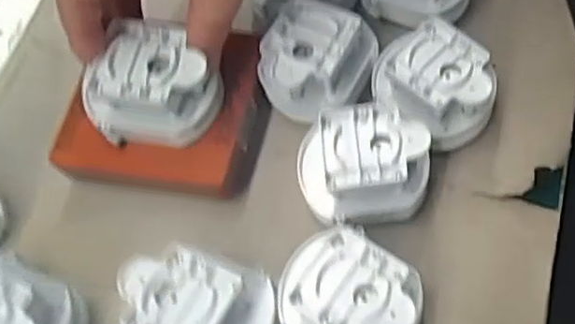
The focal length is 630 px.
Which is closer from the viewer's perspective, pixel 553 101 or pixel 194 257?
pixel 194 257

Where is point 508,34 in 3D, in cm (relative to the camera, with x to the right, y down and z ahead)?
(14.2, -8.3, 39.3)

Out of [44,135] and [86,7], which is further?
[44,135]

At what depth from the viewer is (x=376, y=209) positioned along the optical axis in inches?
13.09

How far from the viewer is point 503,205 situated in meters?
0.341

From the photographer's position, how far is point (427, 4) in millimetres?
381

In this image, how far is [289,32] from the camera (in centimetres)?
36.3

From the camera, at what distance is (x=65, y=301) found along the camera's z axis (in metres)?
0.344

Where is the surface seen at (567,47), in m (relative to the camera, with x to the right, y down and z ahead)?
(0.173, -0.072, 0.371)

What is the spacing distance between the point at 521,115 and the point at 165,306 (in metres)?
0.224

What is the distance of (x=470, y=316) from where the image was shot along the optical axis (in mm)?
322

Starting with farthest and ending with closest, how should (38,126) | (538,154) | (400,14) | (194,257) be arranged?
(38,126) → (400,14) → (538,154) → (194,257)

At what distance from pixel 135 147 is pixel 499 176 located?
20.4 cm

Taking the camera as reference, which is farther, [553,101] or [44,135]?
[44,135]

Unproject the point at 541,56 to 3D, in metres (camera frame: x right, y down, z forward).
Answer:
(0.159, -0.066, 0.377)

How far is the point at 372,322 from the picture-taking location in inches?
11.31

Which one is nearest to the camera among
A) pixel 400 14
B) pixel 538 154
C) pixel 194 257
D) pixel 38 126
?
pixel 194 257

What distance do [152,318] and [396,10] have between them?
0.227 m

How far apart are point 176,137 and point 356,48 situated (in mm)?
115

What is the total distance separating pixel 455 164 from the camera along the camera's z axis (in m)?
0.359

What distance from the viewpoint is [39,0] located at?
0.469 meters

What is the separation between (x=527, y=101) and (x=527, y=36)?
5.1cm

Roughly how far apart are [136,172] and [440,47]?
0.589ft
